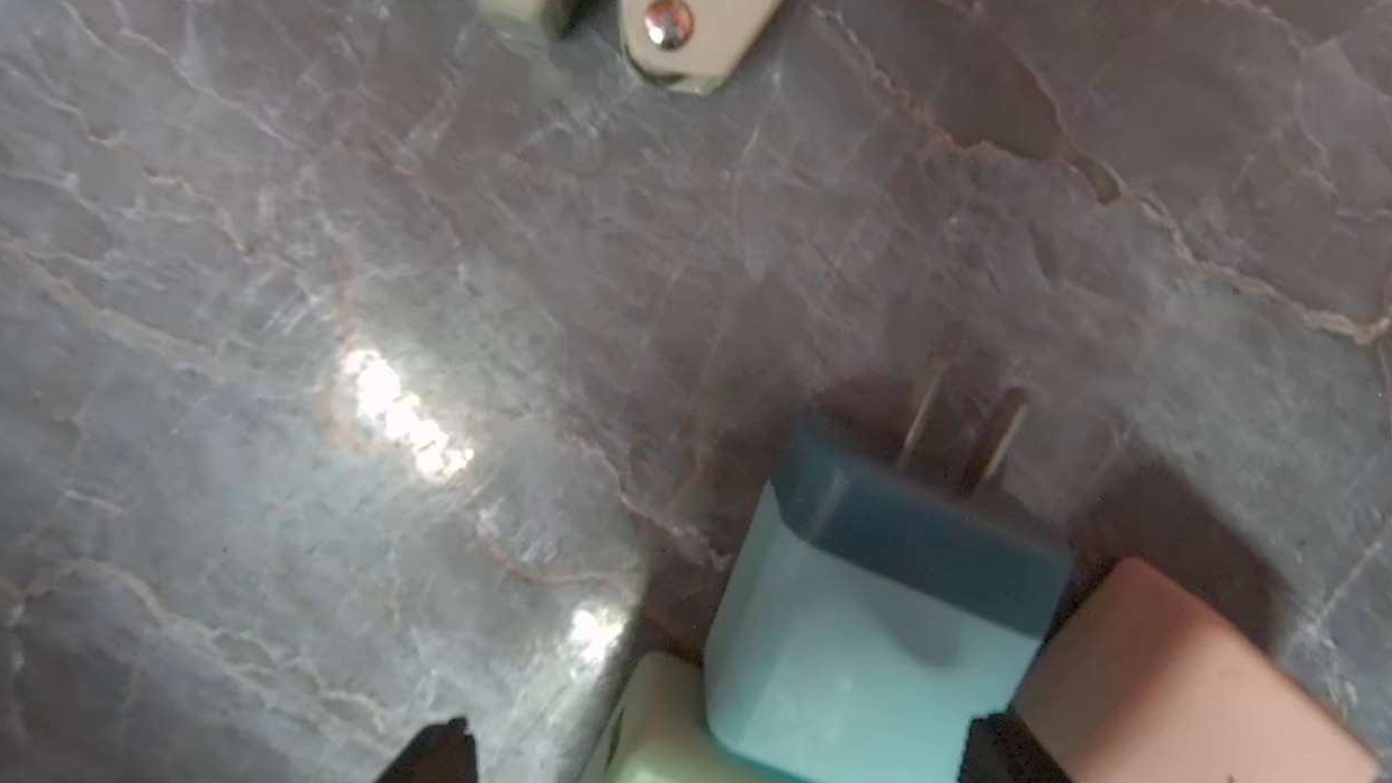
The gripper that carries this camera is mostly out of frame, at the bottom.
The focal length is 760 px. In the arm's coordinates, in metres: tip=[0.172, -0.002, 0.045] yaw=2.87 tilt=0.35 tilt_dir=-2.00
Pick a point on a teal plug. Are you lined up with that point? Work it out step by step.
Teal plug: at (873, 650)
Spot straight below the gripper: (710, 672)
Offset right in the picture ~ 0.023 m
Offset up in the picture ~ 0.005 m
Picture right, in the arm's axes = (cos(yaw), sin(yaw)) = (cos(2.87), sin(2.87)) = (-0.963, 0.268)
Picture up, in the arm's axes = (-sin(yaw), cos(yaw)) = (-0.268, -0.963)
Move = offset right * picture right + offset up * picture up = 0.023 * (-0.963, 0.268) + 0.005 * (-0.268, -0.963) = (-0.023, 0.001) m
Goal = tip + move = (0.172, -0.002) + (-0.023, 0.001) = (0.149, -0.001) m
Distance to move = sqrt((-0.023)**2 + 0.001**2) = 0.023 m
Lined up (within 0.02 m)? 0.023 >= 0.02, so no
